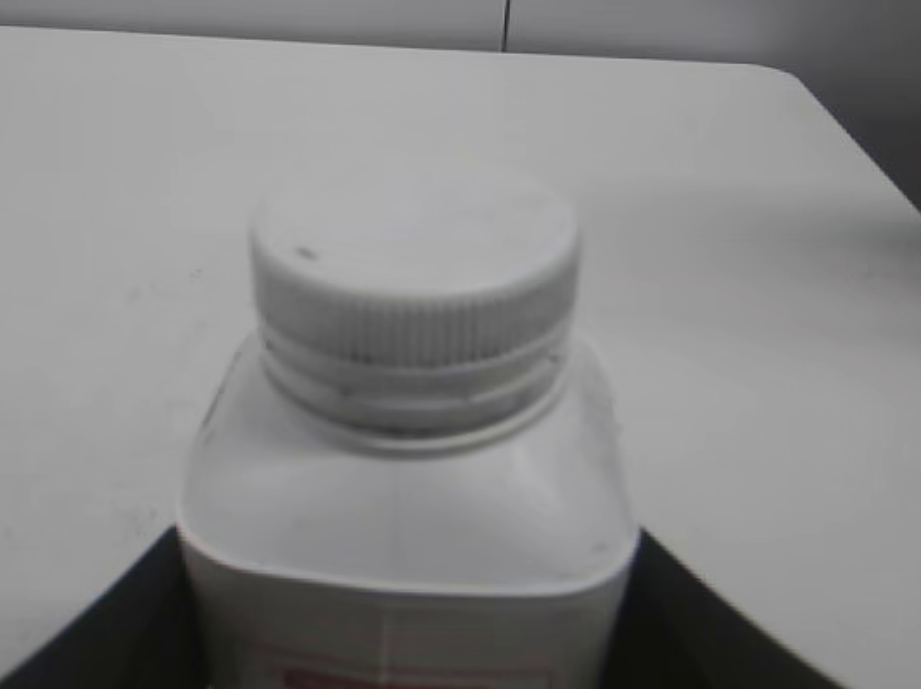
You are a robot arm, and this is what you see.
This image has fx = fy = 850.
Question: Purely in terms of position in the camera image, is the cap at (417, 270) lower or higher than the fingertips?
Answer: Higher

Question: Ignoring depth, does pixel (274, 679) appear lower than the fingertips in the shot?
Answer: Yes

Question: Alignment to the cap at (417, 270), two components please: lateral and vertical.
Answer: Right: 1 millimetre, up: 49 millimetres

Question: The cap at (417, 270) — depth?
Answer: Around 93 millimetres

